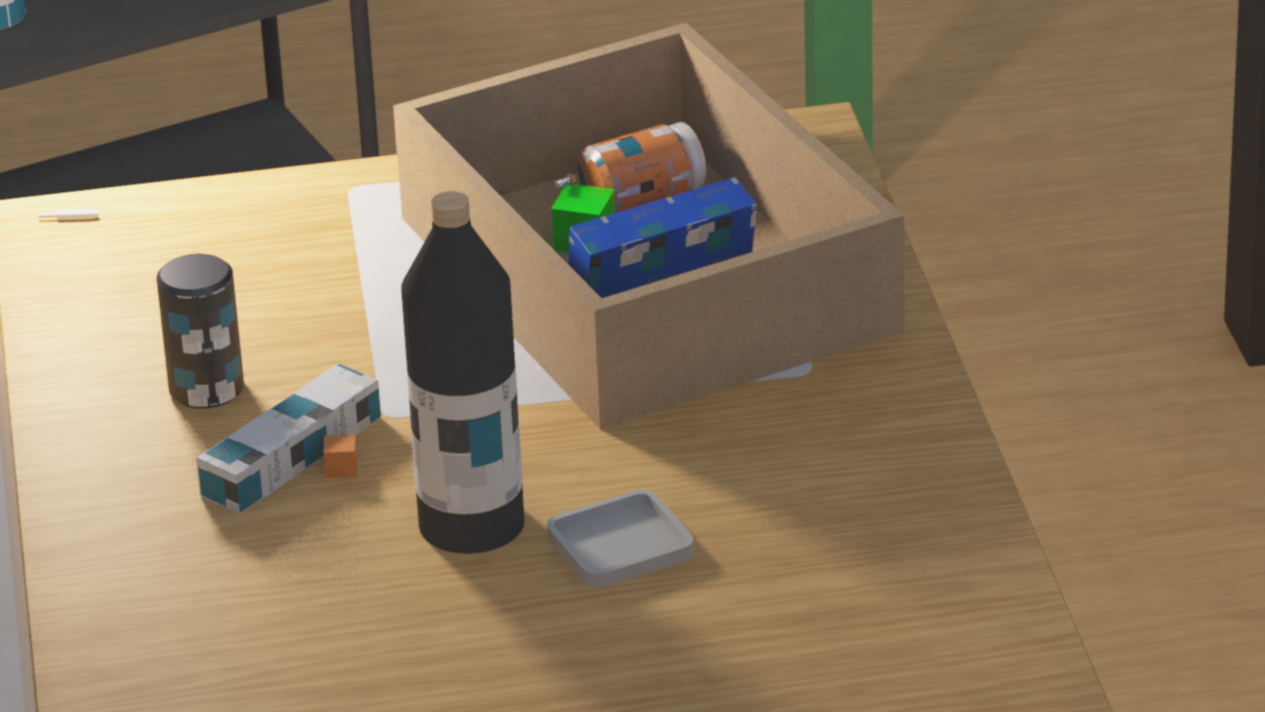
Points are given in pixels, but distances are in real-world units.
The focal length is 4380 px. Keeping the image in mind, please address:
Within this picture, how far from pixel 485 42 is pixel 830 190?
8.004 ft

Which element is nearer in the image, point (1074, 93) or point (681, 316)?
point (681, 316)

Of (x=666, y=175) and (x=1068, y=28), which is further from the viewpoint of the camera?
(x=1068, y=28)

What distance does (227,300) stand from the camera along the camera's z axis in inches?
147.05

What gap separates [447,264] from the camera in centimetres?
345.8

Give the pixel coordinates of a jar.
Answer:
(645, 165)

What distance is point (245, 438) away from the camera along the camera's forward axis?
3.67 m

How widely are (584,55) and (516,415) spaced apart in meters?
0.58

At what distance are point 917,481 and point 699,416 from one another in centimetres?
20.9

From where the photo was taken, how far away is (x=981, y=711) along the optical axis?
11.123 ft

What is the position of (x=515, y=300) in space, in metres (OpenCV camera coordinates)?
(-0.102, -0.049, 3.829)

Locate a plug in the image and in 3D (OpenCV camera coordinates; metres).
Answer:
(71, 214), at (-0.518, -0.131, 4.048)

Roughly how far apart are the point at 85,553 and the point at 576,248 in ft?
1.71

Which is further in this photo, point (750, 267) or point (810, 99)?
point (810, 99)

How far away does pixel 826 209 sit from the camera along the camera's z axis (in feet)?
12.74

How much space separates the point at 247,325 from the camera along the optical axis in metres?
3.89

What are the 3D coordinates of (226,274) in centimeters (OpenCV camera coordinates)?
(-34.6, -7.0, 373.3)

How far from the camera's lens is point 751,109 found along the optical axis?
3.97m

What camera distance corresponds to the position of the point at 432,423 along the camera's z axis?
3527 millimetres
